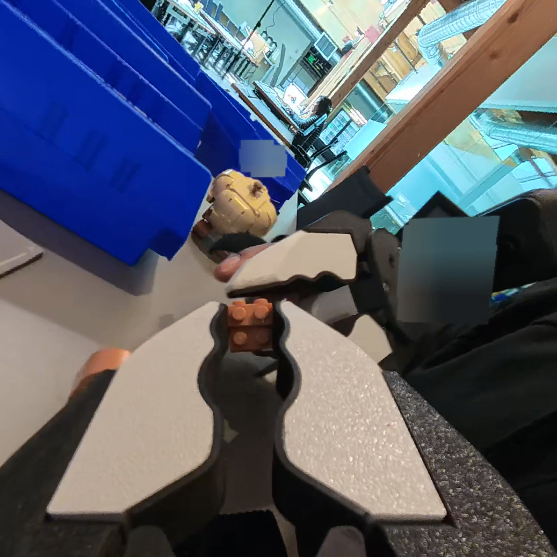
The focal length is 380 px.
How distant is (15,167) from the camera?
0.242m

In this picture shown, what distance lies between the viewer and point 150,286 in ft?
0.971

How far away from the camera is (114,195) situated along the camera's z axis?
0.843ft

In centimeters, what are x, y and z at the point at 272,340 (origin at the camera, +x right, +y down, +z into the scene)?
(-0.3, 2.3, 12.9)

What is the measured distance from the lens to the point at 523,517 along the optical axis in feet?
0.196

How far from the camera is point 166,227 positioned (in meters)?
0.272

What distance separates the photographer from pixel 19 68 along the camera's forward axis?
211 mm

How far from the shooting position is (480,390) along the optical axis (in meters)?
0.304

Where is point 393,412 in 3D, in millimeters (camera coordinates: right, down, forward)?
(25, 30, 80)

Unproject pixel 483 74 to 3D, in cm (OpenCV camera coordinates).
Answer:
(73.9, -71.7, 159.0)

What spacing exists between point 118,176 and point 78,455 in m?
0.218

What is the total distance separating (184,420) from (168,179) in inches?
8.14

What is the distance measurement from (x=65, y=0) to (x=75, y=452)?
1.422 ft

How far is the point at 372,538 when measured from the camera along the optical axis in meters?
0.057

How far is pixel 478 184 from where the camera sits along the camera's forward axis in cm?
491.5
